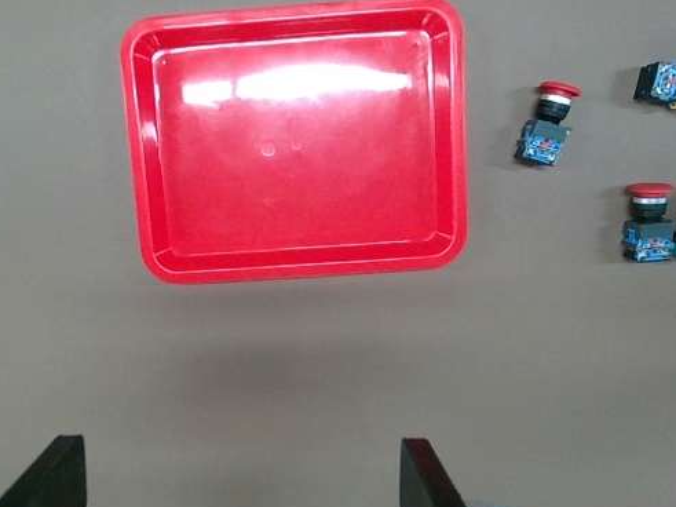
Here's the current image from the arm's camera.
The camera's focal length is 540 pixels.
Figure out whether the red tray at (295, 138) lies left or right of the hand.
My answer: right.
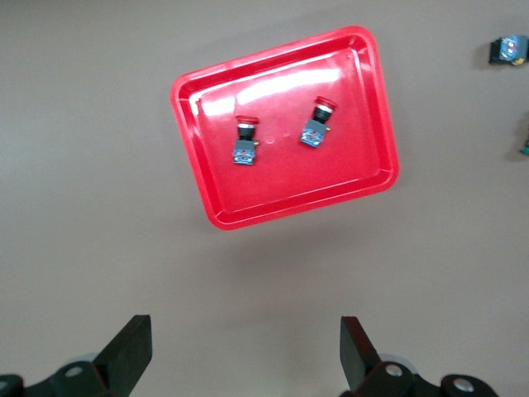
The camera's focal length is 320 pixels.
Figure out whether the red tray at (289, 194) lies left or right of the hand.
My answer: right.
